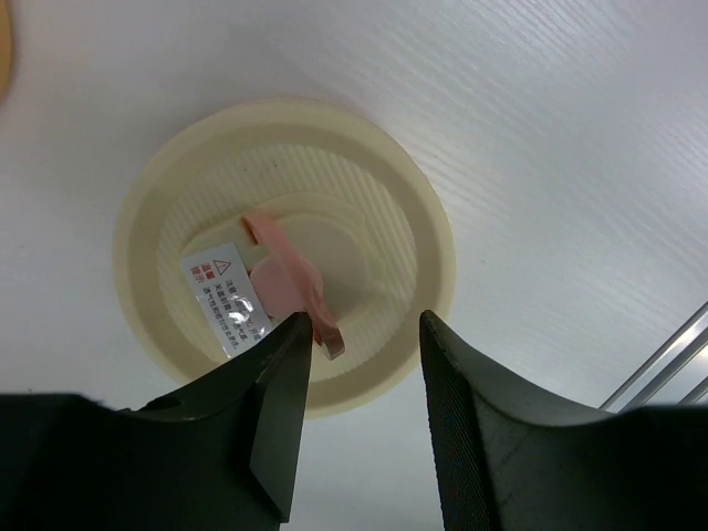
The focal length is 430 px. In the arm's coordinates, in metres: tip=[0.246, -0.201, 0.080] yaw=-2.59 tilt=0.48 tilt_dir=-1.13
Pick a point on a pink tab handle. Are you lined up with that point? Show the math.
Pink tab handle: at (290, 285)
Where the gripper would land: (358, 278)
Gap right in the image ≈ -0.027 m
Gap up in the image ≈ 0.006 m
Image right, in the arm's axes = (cos(yaw), sin(yaw)) = (cos(-2.59), sin(-2.59)) = (-0.852, -0.524)
Image up, in the arm's axes = (-sin(yaw), cos(yaw)) = (0.524, -0.852)
Move = gap right × image right + gap up × image up = -0.027 × (-0.852, -0.524) + 0.006 × (0.524, -0.852) = (0.026, 0.009) m
Goal = tip + move = (0.246, -0.201) + (0.026, 0.009) = (0.272, -0.192) m
Length of the move = √(0.026² + 0.009²) = 0.028 m
Lined up (within 0.02 m)? 0.028 ≥ 0.02, so no
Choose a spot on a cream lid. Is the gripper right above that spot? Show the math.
Cream lid: at (343, 263)
Where the gripper would land: (358, 278)
Gap right in the image ≈ -0.006 m
Gap up in the image ≈ 0.007 m
Image right, in the arm's axes = (cos(yaw), sin(yaw)) = (cos(-2.59), sin(-2.59)) = (-0.852, -0.524)
Image up, in the arm's axes = (-sin(yaw), cos(yaw)) = (0.524, -0.852)
Move = gap right × image right + gap up × image up = -0.006 × (-0.852, -0.524) + 0.007 × (0.524, -0.852) = (0.009, -0.003) m
Goal = tip + move = (0.246, -0.201) + (0.009, -0.003) = (0.255, -0.204) m
Length of the move = √(0.009² + (-0.003)²) = 0.009 m
Lined up (within 0.02 m)? 0.009 < 0.02, so yes
